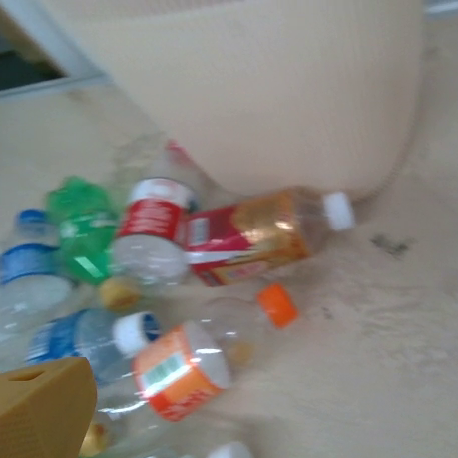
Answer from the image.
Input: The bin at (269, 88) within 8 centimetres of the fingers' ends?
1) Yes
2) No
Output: 2
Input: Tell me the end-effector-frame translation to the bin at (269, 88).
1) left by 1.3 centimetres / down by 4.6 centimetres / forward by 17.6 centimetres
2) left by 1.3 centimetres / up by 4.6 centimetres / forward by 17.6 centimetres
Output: 2
